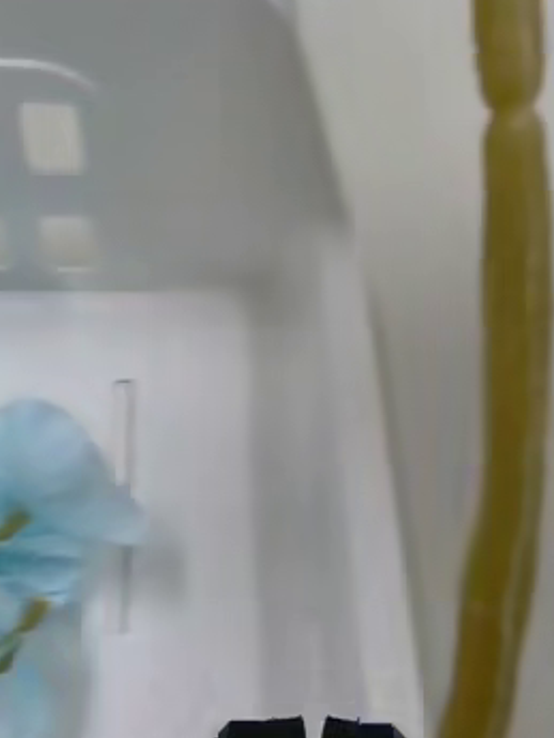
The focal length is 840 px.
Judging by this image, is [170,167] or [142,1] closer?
[142,1]

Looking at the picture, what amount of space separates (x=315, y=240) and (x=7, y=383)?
0.101 meters

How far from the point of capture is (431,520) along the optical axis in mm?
255

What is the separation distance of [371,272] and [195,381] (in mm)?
82

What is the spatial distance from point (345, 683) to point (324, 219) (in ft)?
0.424

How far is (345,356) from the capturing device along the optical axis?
0.769ft

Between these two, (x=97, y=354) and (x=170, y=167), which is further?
(x=97, y=354)

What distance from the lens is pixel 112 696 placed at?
0.213 metres

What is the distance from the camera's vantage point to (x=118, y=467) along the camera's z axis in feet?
0.799

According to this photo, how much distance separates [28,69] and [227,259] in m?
0.082

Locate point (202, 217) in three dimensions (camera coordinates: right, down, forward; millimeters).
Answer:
(-22, -45, 247)

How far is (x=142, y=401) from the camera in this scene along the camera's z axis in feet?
0.836

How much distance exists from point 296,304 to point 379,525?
82 mm

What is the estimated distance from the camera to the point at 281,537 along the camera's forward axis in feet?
0.777

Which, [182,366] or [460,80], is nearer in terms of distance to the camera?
[182,366]

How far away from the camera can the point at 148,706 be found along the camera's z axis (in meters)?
0.212

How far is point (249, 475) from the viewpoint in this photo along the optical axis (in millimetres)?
246

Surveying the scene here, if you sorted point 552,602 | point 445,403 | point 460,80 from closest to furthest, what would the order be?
point 552,602
point 445,403
point 460,80

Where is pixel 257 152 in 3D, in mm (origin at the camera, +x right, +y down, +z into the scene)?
(-5, -60, 230)

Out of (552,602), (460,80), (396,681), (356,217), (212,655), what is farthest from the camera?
(460,80)

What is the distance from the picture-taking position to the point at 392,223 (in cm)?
31.4

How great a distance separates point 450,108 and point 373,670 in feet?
0.803

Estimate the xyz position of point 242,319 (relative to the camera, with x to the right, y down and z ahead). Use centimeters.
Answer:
(-1.1, -1.6, 27.2)
